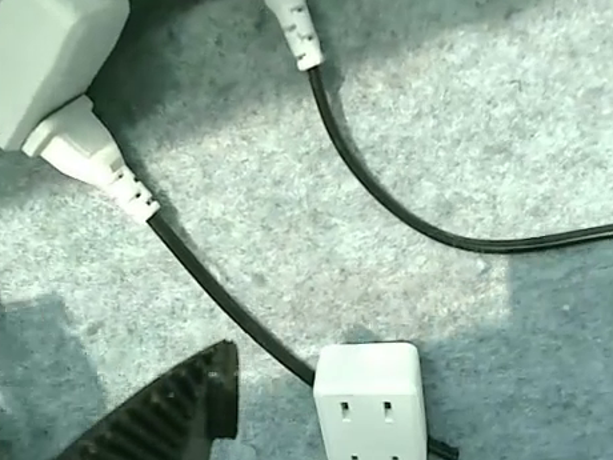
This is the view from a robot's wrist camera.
Camera-to-point (377,42) range? Report lengths in inches.
6.7 in
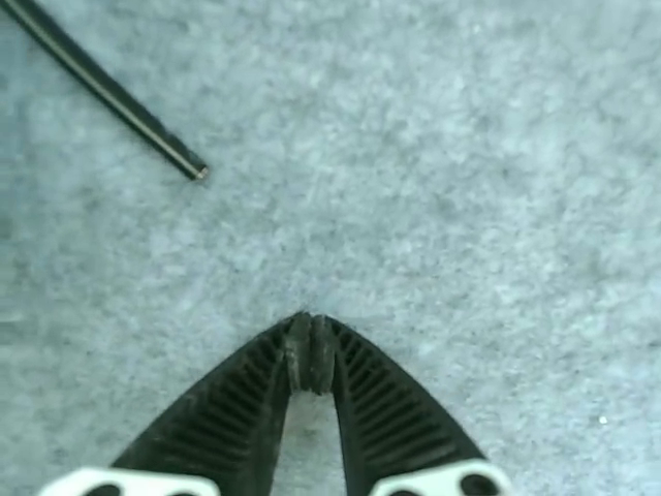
Camera-to-point (329,226) range? Report lengths in inches.
6.3 in
